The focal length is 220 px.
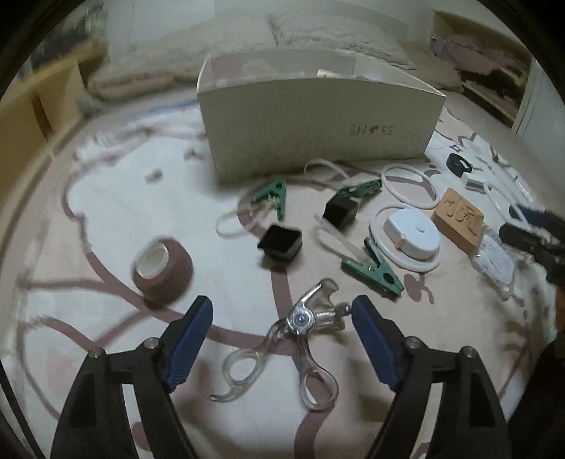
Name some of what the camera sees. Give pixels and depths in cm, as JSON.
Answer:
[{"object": "brown tape roll", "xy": [162, 268], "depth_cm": 13.1}, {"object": "white round tape measure", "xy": [413, 233], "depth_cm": 16.3}]

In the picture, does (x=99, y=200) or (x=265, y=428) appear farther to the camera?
(x=99, y=200)

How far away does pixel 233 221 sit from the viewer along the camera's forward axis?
19.1cm

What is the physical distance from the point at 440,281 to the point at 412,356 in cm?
12.6

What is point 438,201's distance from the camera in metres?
0.206

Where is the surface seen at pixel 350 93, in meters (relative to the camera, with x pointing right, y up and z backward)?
(0.068, 0.144, -0.166)

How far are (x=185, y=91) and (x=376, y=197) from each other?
64.1 cm

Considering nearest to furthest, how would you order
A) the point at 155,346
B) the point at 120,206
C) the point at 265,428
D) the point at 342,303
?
the point at 155,346 → the point at 265,428 → the point at 342,303 → the point at 120,206

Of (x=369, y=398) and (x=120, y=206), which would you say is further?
(x=120, y=206)

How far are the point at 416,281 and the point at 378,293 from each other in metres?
0.039

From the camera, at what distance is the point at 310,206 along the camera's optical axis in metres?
0.201

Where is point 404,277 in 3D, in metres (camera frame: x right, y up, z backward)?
(0.100, -0.029, -0.153)

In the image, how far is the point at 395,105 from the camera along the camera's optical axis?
18.3 cm

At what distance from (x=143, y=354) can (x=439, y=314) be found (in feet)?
0.628

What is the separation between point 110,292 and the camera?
140 millimetres

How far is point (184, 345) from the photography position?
0.242 feet

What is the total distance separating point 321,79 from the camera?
0.151 metres

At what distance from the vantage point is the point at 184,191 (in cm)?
21.8
